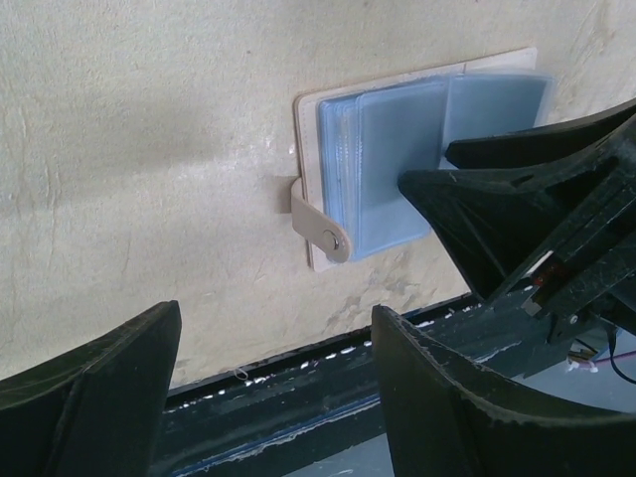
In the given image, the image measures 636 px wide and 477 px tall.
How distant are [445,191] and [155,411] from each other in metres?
0.163

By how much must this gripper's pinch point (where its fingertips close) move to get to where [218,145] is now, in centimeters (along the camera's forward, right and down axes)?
(5.2, -3.2, -6.9)

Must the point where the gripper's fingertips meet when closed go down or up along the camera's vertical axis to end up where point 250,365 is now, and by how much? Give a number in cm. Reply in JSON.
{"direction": "down", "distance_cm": 5.7}

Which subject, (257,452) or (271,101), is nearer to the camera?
(271,101)

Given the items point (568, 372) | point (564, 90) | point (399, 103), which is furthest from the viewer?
point (568, 372)

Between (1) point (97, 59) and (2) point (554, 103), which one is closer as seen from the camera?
(1) point (97, 59)

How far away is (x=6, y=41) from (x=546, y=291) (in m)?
0.234

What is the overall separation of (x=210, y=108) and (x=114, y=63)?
0.138ft

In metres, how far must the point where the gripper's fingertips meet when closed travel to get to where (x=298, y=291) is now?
0.117

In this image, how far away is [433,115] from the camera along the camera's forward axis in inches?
9.21

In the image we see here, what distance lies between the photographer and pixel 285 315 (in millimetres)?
269

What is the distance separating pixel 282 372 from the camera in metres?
0.287

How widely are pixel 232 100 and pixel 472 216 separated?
12.5cm

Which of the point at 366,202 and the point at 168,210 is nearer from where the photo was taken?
the point at 168,210

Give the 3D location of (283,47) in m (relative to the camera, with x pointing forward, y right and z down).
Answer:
(0.193, -0.016, -0.086)

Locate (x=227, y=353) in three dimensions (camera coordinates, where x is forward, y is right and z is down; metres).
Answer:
(0.261, -0.056, 0.071)

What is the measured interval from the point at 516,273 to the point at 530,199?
3.3cm

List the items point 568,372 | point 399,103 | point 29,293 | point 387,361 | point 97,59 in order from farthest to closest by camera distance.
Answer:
point 568,372 → point 399,103 → point 29,293 → point 97,59 → point 387,361

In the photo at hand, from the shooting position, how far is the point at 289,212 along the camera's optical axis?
0.235 m

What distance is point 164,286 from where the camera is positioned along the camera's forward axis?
220mm

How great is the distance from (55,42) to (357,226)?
165mm

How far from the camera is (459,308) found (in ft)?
1.149

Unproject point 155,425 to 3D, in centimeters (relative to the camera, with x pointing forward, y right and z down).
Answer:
(11.8, -4.6, 5.3)

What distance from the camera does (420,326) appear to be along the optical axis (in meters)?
0.335

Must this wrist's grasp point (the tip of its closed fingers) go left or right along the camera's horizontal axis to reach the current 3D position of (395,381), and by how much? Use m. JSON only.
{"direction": "right", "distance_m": 0.035}

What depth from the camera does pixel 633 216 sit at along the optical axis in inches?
5.99

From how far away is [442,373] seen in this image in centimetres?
8.7
